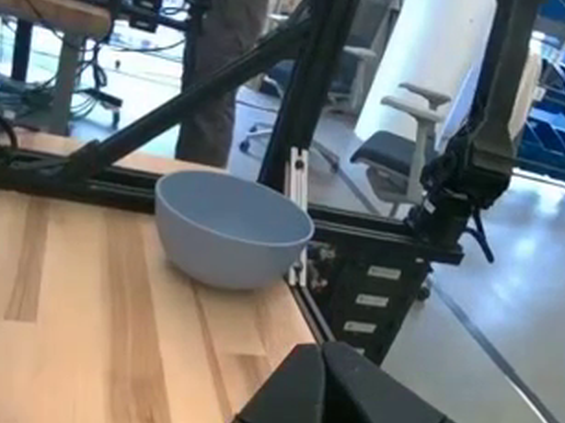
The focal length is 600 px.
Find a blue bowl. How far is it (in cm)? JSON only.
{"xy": [242, 217], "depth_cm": 60.8}
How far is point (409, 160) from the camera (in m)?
2.51
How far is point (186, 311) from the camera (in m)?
0.51
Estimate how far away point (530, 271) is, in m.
3.54
